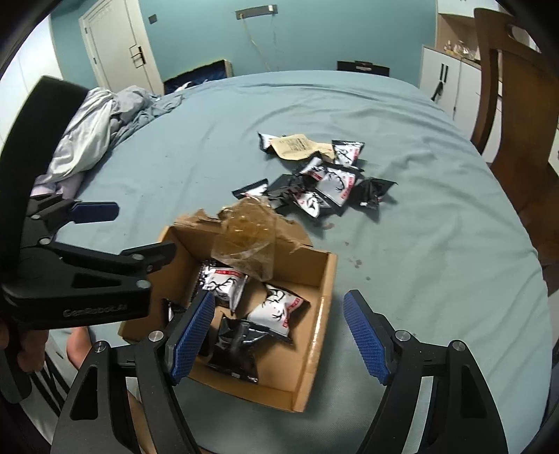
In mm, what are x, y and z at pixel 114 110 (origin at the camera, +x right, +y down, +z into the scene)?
(-627, -483, 542)

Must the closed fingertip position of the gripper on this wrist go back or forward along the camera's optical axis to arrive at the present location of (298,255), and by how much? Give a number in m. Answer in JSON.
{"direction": "forward", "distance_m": 0.053}

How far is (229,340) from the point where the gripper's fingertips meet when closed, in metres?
0.089

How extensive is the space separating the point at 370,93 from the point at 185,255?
669 mm

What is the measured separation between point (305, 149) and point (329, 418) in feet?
1.233

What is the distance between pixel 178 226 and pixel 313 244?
0.488 feet

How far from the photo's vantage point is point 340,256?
0.763 ft

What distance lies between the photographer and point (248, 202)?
0.179 m

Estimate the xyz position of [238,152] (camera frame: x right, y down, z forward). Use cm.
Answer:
(-7.4, -15.5, 37.8)

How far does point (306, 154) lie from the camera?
33.6cm

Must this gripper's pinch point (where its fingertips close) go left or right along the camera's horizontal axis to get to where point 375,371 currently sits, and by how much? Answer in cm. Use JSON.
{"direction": "right", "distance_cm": 3.7}

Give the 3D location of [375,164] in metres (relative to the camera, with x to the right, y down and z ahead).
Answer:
(0.159, -0.118, 0.317)

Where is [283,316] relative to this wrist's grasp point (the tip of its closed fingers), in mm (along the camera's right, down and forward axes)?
(3, 37, 62)

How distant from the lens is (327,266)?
6.60 inches

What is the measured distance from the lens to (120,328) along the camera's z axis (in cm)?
15.7

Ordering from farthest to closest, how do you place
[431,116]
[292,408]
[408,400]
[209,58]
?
[209,58] → [431,116] → [292,408] → [408,400]

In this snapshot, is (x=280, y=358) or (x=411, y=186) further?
(x=411, y=186)

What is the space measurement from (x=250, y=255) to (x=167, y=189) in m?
0.262

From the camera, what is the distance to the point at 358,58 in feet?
3.770

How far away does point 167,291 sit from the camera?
20.8 centimetres

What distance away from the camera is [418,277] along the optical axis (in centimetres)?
20.3

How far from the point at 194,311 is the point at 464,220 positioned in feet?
1.159

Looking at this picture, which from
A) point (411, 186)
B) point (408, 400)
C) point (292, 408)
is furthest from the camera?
point (411, 186)

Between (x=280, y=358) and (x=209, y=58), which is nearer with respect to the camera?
(x=280, y=358)

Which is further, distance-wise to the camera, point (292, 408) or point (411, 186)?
point (411, 186)

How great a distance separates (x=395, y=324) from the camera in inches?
7.07

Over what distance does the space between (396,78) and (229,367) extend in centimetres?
191.5
